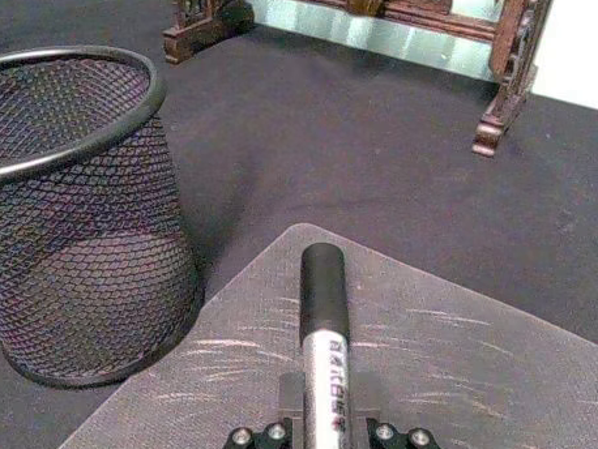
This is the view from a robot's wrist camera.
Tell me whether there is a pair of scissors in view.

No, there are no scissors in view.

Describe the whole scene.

A marker with a black cap and a silver-white barrel with dark characters is at the gripper, above a scuffed grey mat. A black wire-mesh container stands on the left on a dark cloth-like surface. Behind them is part of a carved dark-wood stand, with a pale greenish area and a white area beyond it.

Using depth, how far is the point at (x=483, y=309) from the pen holder near (x=33, y=219)? A rough figure will do.

~7 inches

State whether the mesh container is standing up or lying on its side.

Standing upright

